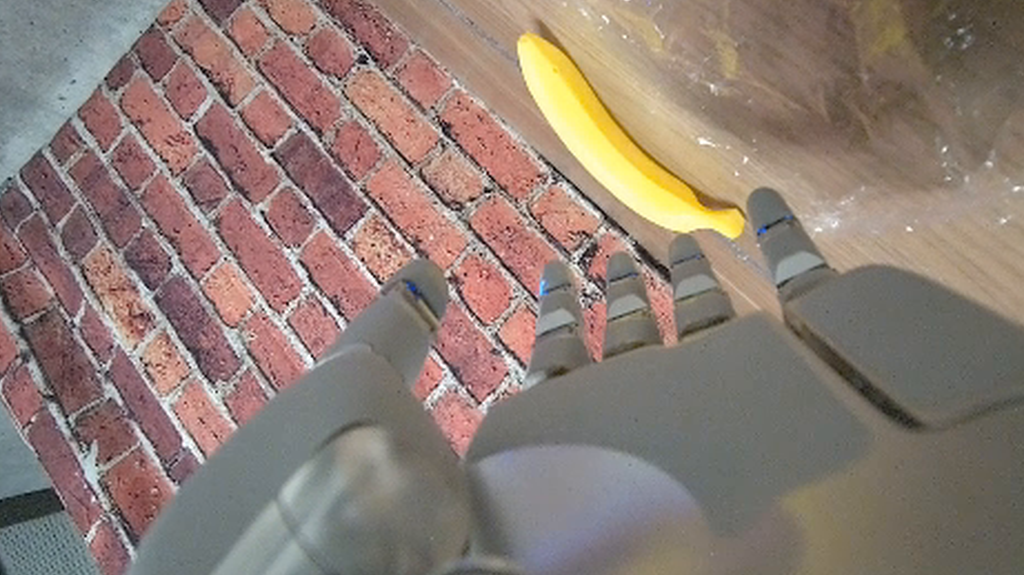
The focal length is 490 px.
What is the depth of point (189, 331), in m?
0.739
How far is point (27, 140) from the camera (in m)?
0.853
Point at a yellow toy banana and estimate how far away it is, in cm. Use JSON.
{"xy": [620, 147], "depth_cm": 33.5}
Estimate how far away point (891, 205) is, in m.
0.178
